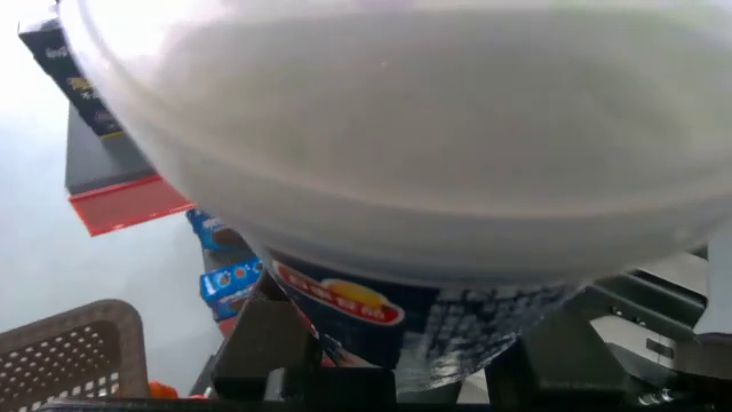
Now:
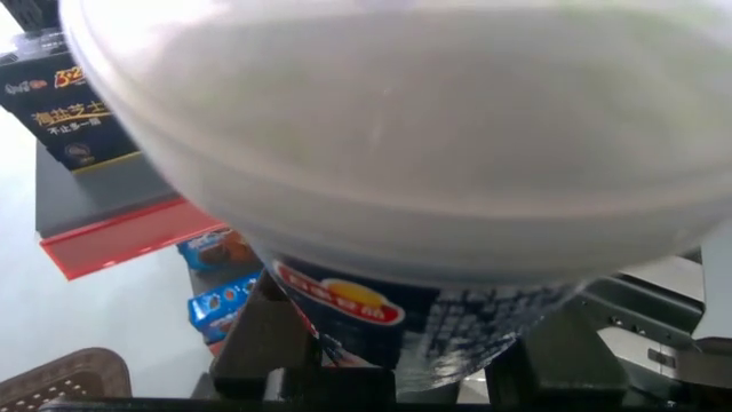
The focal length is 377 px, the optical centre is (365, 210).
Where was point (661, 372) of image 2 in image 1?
[658, 362]
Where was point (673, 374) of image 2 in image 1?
[670, 364]
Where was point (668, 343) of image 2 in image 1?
[667, 335]
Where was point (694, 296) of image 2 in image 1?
[697, 291]
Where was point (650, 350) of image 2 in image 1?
[648, 340]
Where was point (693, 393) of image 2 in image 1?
[690, 383]
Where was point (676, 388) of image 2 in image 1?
[673, 378]
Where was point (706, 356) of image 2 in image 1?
[703, 347]
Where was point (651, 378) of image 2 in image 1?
[648, 367]
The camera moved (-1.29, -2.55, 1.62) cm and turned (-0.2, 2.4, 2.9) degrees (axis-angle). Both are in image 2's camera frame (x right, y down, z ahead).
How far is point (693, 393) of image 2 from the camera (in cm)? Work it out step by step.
Same point in image 1: (690, 383)
Lens distortion: small
Without the rotation = (690, 383) rotated by (0.2, -2.4, -2.9) degrees = (671, 360)
Shift in y = 360 - 393 = -33 px
Pixels from centre = 360 - 210 = 150 px
Depth = (focal length * move down - pixels from centre * move ahead) / shift = (377 * (-2.55) - 150 * 1.62) / (-33) = (-961.35 - 243) / (-33) = -1204.35 / (-33) = 36.5 cm
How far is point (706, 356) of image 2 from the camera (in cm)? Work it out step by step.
Same point in image 1: (703, 347)
Lens distortion: small
Without the rotation = (703, 347) rotated by (0.2, -2.4, -2.9) degrees = (681, 324)
Shift in y = 324 - 356 = -32 px
Pixels from centre = 324 - 210 = 114 px
Depth = (focal length * move down - pixels from centre * move ahead) / shift = (377 * (-2.55) - 114 * 1.62) / (-32) = (-961.35 - 184.68) / (-32) = -1146.03 / (-32) = 35.8 cm
